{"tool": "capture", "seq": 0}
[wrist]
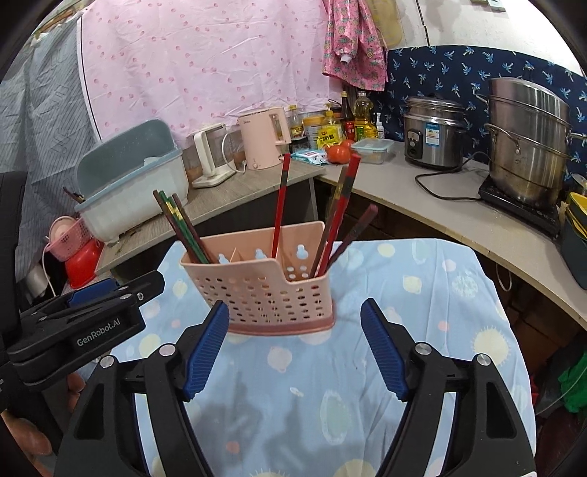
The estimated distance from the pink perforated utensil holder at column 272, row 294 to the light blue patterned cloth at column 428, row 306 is 235 mm.
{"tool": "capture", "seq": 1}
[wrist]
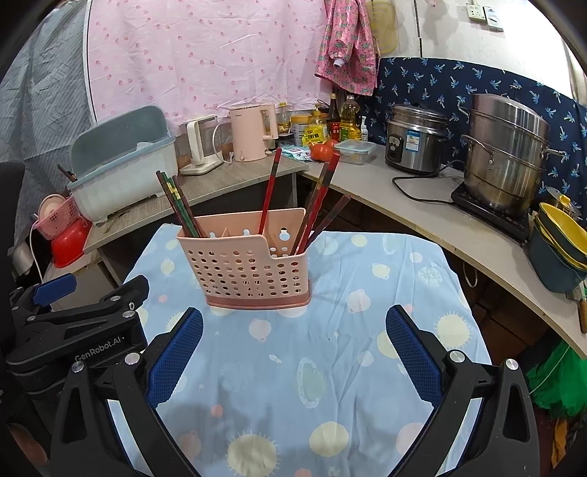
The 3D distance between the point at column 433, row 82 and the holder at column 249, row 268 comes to 1069 mm.
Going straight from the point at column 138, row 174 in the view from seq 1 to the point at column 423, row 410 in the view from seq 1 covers 847 mm.
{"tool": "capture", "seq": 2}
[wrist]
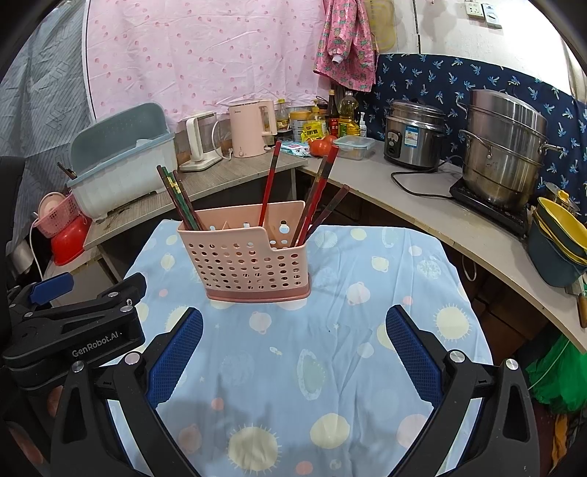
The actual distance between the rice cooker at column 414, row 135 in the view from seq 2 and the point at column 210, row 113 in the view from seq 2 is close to 756 mm.
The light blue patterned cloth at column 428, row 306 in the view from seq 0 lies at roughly 297 mm from the camera.
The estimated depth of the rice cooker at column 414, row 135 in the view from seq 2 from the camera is 661 mm.
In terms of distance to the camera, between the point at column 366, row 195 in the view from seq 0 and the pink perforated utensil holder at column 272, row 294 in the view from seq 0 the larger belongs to the point at column 366, row 195 in the view from seq 0.
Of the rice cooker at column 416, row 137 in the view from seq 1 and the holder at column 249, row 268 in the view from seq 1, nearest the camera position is the holder.
